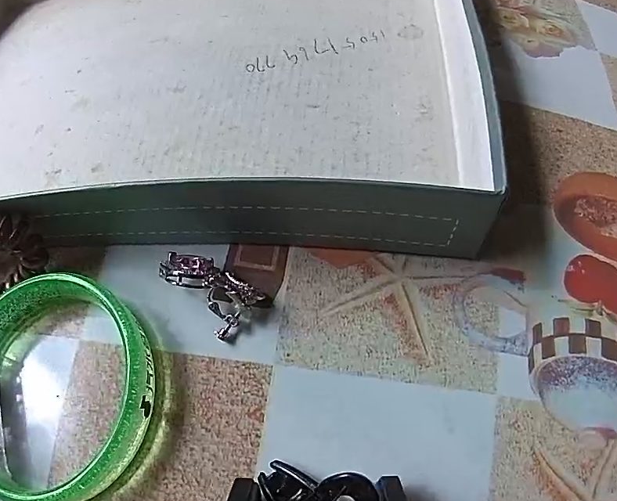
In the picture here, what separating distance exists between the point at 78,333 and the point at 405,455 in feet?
0.363

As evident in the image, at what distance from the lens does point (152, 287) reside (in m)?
0.151

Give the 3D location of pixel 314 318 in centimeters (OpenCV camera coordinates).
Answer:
(0.2, 2.0, 14.3)

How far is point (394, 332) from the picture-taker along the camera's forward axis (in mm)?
139

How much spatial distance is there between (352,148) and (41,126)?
0.457 ft

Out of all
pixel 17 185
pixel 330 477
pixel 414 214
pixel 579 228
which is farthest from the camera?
pixel 17 185

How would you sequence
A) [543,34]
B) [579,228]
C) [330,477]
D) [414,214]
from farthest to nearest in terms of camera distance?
[543,34] → [579,228] → [414,214] → [330,477]

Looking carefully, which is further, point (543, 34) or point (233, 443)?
point (543, 34)

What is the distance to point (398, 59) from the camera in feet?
0.643

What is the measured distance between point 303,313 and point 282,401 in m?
0.028

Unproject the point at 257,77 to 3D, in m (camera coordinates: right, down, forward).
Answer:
(-0.021, -0.073, 0.191)

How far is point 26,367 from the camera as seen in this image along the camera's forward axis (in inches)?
5.53

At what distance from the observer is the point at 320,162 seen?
0.168 metres

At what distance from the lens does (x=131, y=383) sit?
12.2 cm

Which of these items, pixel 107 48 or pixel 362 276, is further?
pixel 107 48

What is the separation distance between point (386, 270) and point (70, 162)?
0.132 m

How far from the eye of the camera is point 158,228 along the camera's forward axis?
0.487ft

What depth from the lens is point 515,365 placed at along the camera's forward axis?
132mm

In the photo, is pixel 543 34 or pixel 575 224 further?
pixel 543 34

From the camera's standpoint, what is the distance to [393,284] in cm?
14.7

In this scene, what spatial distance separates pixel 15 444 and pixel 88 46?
0.197m

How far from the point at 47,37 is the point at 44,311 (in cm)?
18.6

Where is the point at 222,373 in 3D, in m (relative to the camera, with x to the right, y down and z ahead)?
(-0.025, 0.035, 0.136)
